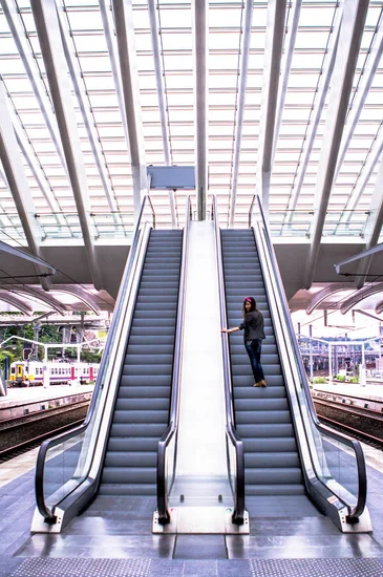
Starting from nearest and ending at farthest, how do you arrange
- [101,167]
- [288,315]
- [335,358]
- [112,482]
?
[112,482]
[288,315]
[101,167]
[335,358]

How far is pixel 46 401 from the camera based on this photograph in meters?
27.3

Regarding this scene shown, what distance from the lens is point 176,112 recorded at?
19912 mm

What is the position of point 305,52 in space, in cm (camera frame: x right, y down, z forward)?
(375, -773, 1708)

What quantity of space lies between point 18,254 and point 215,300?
4669 millimetres

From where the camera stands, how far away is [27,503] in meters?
6.41

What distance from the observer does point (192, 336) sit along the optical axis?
367 inches

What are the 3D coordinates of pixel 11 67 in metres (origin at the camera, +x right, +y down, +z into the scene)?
(-6.12, -7.49, 17.55)

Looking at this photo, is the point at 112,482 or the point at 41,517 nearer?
the point at 41,517

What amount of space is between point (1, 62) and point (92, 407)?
14686 millimetres

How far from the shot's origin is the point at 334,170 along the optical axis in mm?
14871

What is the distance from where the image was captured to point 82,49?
56.5ft

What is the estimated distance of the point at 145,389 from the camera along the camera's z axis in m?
8.32

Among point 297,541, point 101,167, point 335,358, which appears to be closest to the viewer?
point 297,541

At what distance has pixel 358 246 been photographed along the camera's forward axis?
54.1 feet

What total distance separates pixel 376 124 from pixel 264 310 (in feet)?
41.6

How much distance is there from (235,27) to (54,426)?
1523cm

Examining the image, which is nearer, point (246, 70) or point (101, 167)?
point (246, 70)

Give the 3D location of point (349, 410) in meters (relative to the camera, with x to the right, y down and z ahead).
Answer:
(6.91, 5.33, 22.64)

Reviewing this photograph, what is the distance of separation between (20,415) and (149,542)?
19552 mm

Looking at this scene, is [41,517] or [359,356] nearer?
[41,517]

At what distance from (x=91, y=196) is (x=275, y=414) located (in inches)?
763

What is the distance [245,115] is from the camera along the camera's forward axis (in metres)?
20.1
